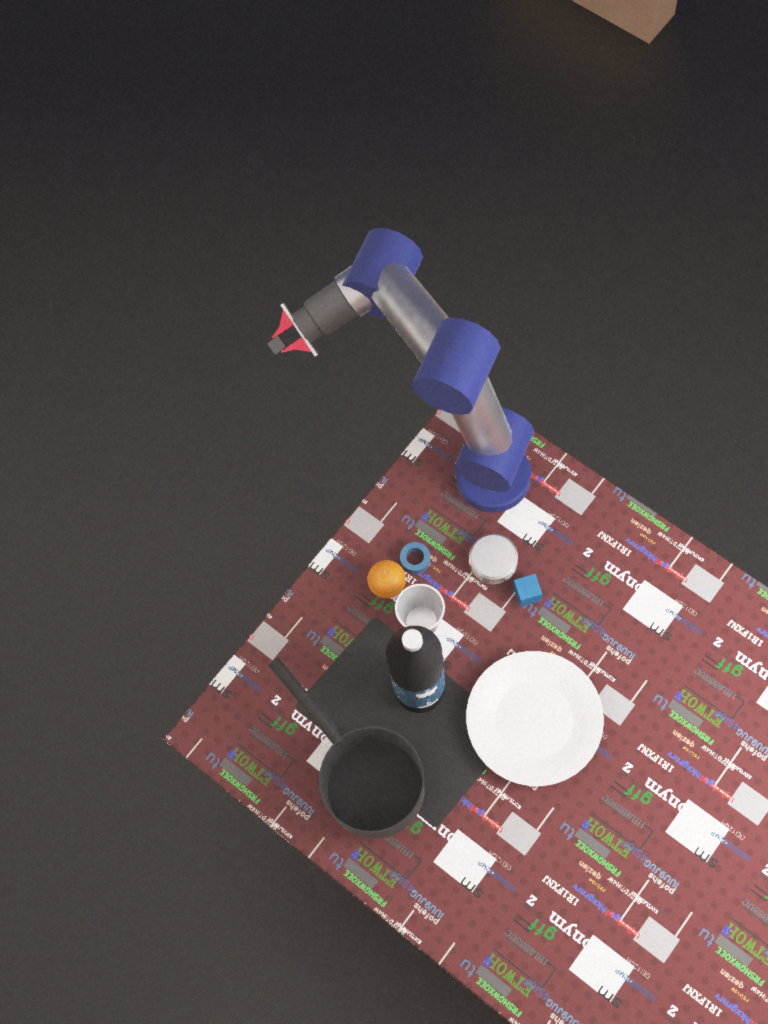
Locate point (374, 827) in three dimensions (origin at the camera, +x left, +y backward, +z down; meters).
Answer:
(0.016, -2.226, 0.521)

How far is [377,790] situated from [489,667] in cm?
27.9

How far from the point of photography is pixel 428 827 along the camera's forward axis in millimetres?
2225

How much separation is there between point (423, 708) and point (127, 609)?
117.7cm

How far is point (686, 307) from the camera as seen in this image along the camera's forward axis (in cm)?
341.9

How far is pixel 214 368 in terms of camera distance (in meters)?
3.438

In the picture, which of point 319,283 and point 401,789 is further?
point 319,283

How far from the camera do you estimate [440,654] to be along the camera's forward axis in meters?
2.084

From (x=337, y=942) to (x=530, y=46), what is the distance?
2.422 metres

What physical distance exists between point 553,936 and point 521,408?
1.518 m

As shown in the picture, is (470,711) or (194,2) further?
(194,2)

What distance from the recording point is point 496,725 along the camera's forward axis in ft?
7.462

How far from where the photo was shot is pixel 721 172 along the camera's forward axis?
3.555 meters

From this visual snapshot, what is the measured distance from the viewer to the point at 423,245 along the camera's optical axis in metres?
3.530

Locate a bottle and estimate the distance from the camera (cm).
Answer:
(416,668), 206.0 cm

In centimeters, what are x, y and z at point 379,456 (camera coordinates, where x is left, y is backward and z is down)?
(1.1, -332.3, -13.7)

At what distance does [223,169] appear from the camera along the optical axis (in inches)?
143.82

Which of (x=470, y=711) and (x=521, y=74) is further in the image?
(x=521, y=74)
